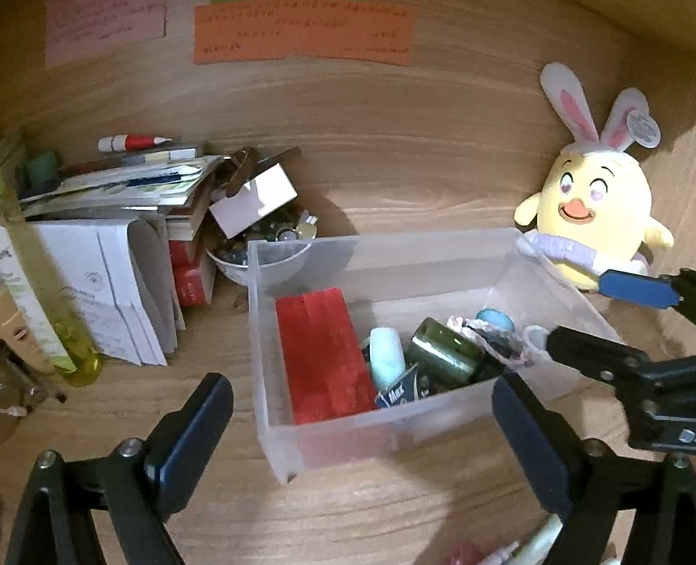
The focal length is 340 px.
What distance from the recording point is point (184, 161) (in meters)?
0.236

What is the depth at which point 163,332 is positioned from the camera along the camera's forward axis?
0.810 ft

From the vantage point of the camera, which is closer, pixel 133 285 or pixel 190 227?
pixel 133 285

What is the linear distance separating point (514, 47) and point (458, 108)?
10.7cm

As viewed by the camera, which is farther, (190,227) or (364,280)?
(364,280)

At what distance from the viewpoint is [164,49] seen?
0.751ft

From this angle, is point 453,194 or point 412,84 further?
point 453,194

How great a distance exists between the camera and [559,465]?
0.059 m

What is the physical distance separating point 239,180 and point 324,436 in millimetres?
200

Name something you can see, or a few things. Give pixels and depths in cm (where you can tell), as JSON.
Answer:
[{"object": "bowl", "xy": [264, 258], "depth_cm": 26.6}, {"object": "clear plastic bin", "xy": [275, 440]}, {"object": "yellow spray bottle", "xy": [27, 269]}, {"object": "pink braided bracelet", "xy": [485, 338]}, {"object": "blue Max staple box", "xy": [402, 393], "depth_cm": 20.8}, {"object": "yellow bunny-eared plush", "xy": [595, 225], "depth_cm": 29.0}]

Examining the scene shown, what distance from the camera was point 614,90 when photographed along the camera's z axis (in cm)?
31.2

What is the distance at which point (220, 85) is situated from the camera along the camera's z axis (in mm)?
267

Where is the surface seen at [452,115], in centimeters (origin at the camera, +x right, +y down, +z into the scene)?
(11.3, -18.5, 32.8)

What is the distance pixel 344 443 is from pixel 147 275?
0.578 feet

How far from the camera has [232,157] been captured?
292mm

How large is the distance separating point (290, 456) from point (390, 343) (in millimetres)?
112

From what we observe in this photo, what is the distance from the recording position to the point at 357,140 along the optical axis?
1.093 ft

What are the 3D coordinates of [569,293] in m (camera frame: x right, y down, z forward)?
(0.189, 0.010, 0.246)
